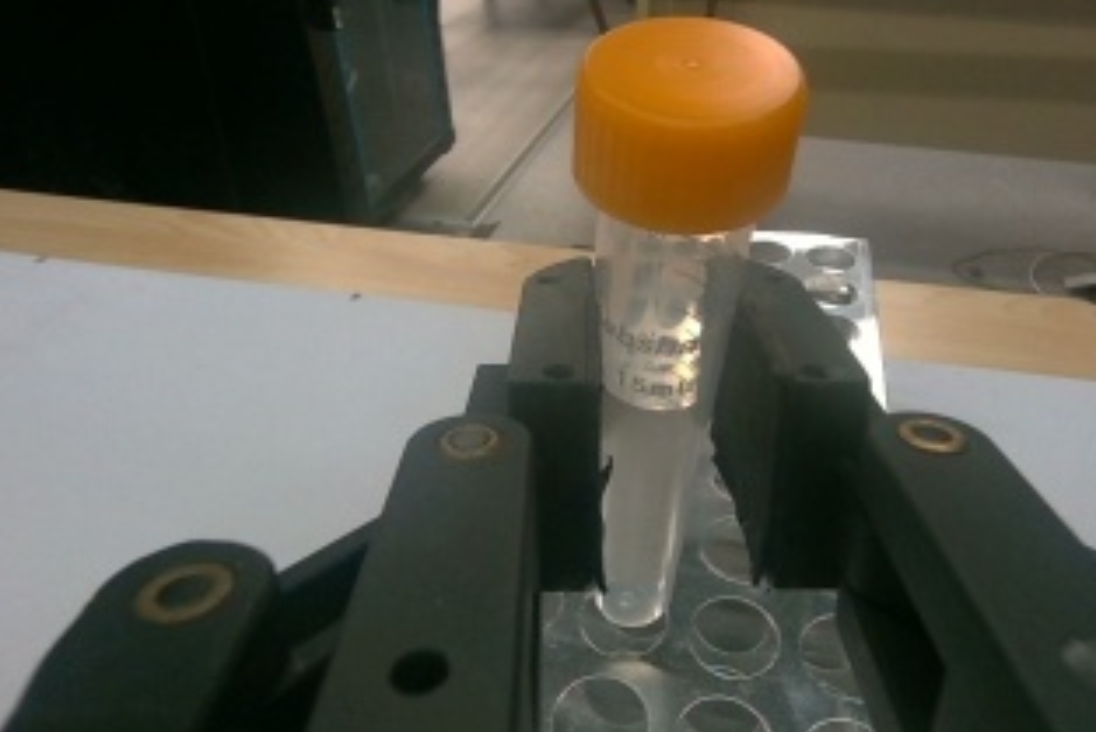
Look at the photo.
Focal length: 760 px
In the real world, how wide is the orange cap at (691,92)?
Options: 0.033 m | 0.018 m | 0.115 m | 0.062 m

0.018 m

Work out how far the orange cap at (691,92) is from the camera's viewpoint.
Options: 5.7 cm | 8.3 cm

5.7 cm

